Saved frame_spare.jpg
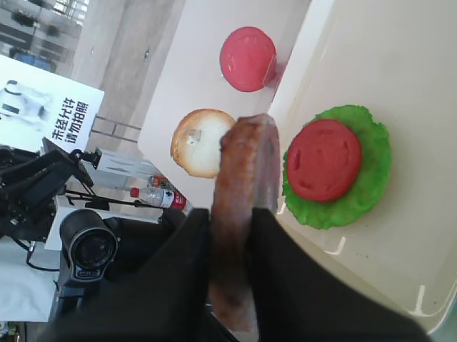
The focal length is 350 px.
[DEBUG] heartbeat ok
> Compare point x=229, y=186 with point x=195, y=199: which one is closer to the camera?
point x=229, y=186
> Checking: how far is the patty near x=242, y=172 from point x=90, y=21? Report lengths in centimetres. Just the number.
494.4
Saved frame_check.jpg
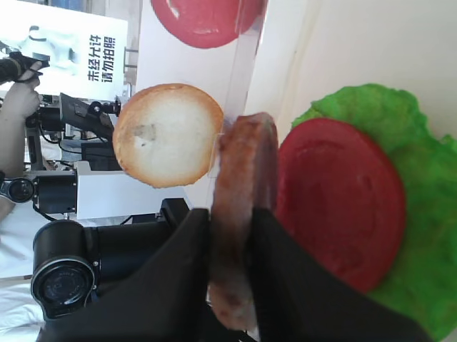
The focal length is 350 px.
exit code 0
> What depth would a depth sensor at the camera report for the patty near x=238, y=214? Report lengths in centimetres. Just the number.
11.1
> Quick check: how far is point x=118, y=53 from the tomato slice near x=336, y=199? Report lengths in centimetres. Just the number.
285.3
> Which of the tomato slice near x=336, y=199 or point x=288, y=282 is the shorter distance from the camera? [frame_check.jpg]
point x=288, y=282
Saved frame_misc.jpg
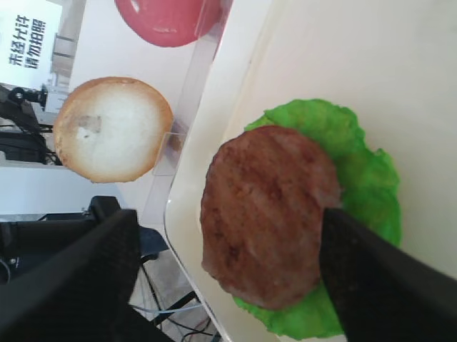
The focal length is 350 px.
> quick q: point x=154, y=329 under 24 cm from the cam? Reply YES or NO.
NO
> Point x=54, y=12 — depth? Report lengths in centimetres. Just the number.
247.2
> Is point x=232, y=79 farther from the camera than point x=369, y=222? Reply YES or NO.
YES
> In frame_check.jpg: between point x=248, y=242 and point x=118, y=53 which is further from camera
point x=118, y=53
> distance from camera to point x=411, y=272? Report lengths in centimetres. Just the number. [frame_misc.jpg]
7.8
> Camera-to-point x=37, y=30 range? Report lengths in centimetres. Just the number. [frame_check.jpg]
243.4
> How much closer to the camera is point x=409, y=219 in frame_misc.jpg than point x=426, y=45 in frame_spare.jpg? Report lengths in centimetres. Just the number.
14.6
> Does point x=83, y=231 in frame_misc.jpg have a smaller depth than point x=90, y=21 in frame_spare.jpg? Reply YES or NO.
YES
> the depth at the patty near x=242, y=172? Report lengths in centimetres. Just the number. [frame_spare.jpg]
11.2
